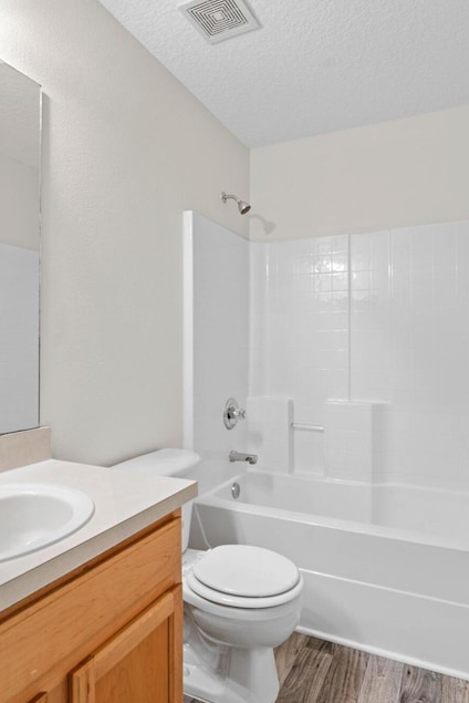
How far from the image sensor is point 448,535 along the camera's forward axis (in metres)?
2.38

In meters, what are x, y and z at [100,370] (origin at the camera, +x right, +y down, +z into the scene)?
(-0.50, 0.07, 1.76)

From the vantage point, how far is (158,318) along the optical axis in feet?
6.95

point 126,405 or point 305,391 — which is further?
point 305,391

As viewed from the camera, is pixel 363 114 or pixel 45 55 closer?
pixel 45 55

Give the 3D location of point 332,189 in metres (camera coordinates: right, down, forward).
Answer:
(0.57, -0.93, 2.83)

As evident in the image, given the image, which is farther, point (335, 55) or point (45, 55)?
point (335, 55)

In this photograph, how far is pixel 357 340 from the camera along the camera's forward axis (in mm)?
2714

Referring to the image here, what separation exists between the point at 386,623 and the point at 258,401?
1.43m

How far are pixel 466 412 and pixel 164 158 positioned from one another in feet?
6.36

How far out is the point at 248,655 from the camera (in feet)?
4.94

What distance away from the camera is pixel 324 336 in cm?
280

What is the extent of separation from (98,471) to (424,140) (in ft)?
7.85

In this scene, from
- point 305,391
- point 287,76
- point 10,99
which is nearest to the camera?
point 10,99

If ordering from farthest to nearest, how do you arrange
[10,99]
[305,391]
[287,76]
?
1. [305,391]
2. [287,76]
3. [10,99]

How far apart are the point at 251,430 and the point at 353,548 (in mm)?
1166

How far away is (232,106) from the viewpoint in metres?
2.54

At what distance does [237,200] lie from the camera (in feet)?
9.11

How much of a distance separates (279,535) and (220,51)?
2071mm

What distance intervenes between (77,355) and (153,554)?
0.83 m

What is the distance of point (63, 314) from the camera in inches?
63.4

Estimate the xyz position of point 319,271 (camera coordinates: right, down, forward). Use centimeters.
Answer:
(50, -46, 284)

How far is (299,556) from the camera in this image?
194 centimetres
